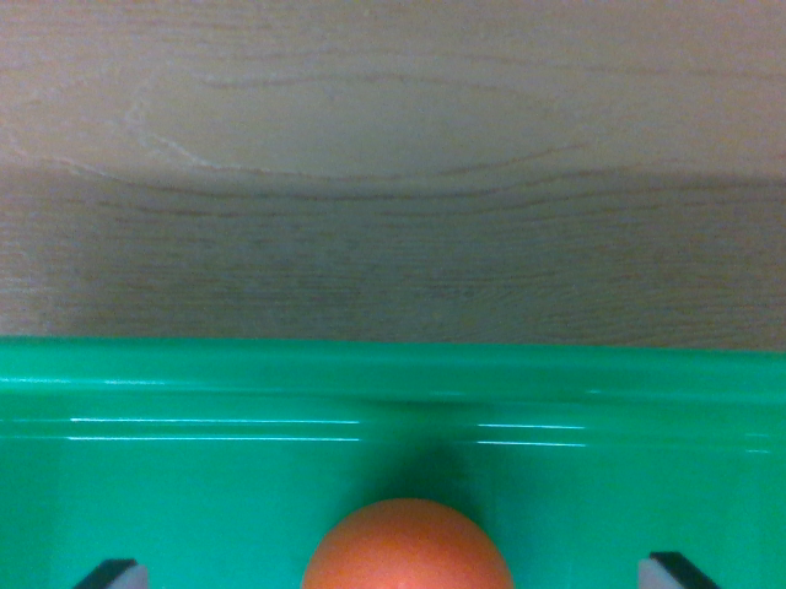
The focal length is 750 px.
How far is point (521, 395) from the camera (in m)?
0.17
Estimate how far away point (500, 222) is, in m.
0.30
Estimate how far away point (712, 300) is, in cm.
30.1
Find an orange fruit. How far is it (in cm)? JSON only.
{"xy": [408, 550], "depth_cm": 23.0}
